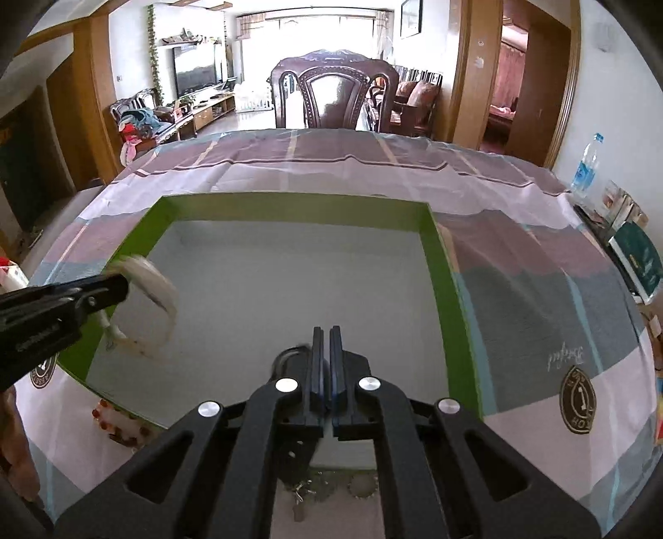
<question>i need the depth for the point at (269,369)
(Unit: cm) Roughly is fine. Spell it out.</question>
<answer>eighteen centimetres</answer>
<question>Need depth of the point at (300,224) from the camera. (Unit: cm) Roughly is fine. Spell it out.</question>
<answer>twenty-four centimetres</answer>
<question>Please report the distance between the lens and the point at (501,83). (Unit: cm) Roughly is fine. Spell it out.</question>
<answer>three hundred twenty-eight centimetres</answer>
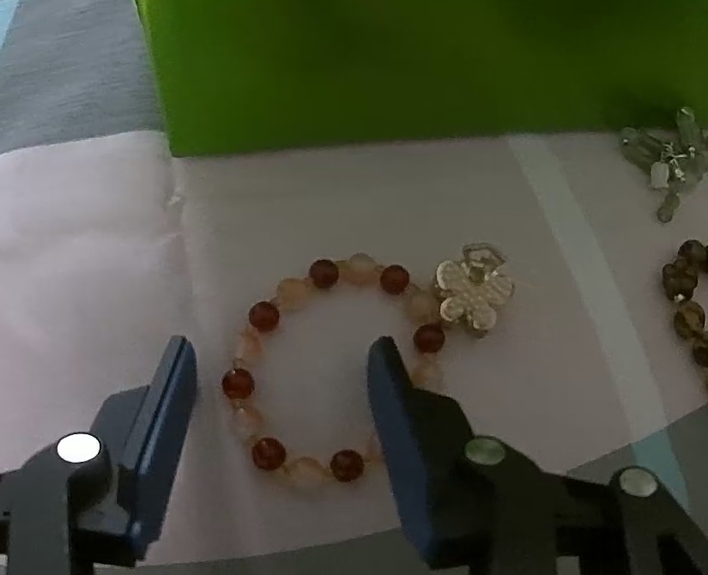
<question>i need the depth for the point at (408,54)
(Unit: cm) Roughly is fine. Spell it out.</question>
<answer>thirteen centimetres</answer>
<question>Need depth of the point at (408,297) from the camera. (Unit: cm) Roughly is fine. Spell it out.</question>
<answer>fourteen centimetres</answer>
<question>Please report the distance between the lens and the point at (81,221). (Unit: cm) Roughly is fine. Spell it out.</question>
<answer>fourteen centimetres</answer>
